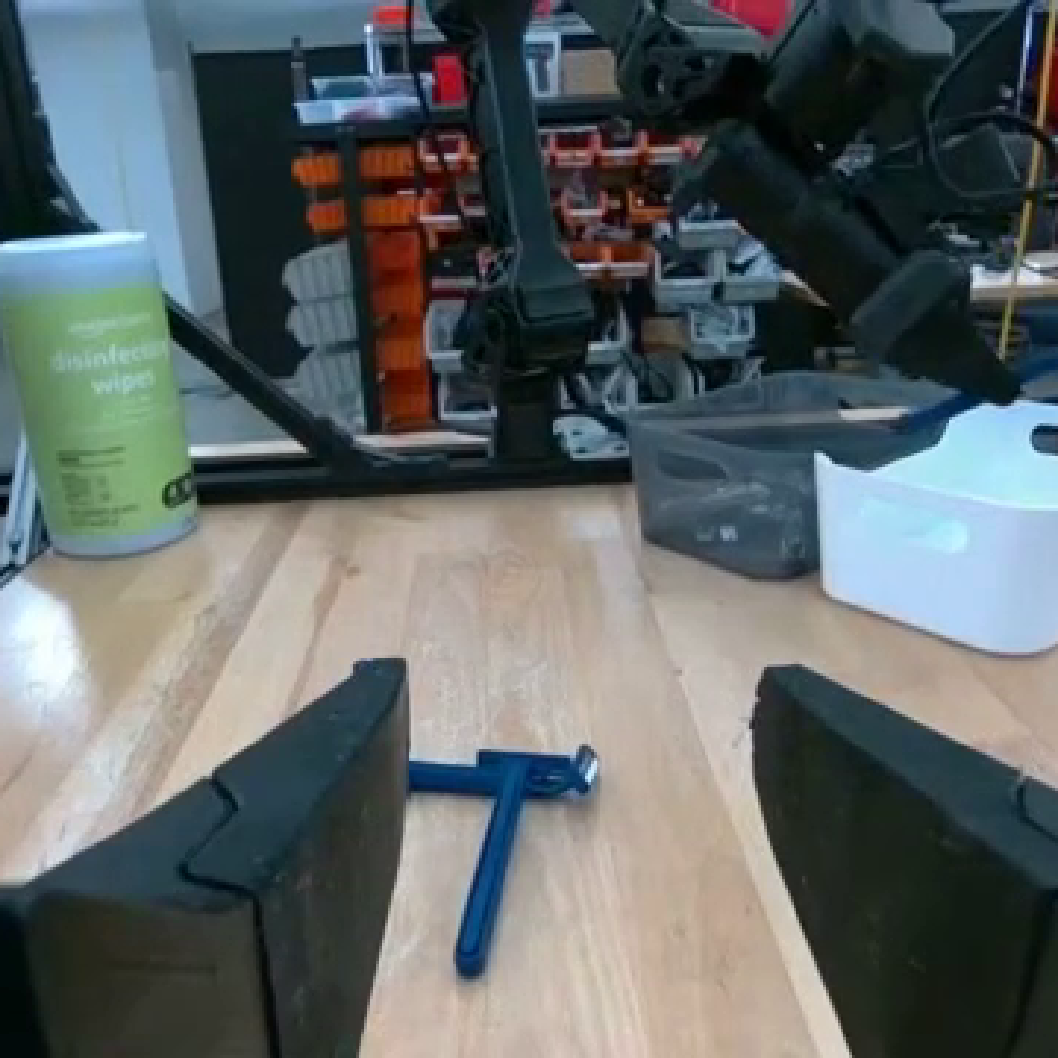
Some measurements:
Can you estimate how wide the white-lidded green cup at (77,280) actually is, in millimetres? About 97 millimetres.
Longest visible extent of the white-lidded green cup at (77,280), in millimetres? Probably 209 millimetres.
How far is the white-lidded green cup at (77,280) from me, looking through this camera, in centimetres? Roughly 58.8 centimetres.
